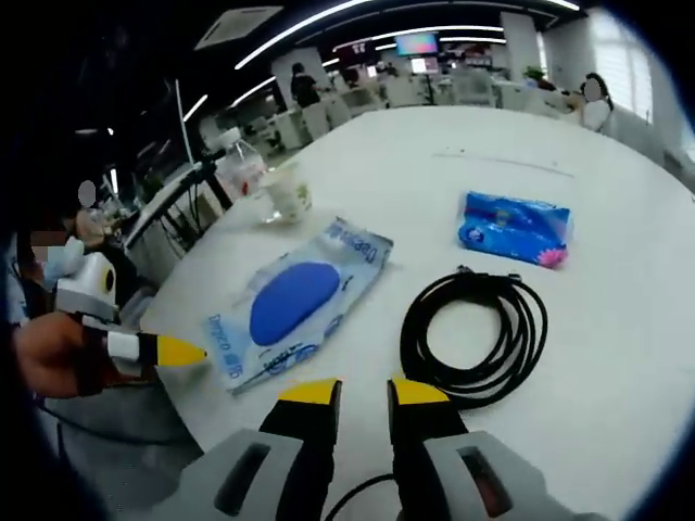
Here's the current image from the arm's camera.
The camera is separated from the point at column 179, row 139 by 35.4 centimeters.
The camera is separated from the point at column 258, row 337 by 20.8 centimeters.
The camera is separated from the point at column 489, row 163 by 33.0 centimeters.
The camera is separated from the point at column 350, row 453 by 12.7 centimeters.
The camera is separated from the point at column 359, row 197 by 34.7 centimeters.
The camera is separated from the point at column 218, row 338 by 20.2 centimeters.
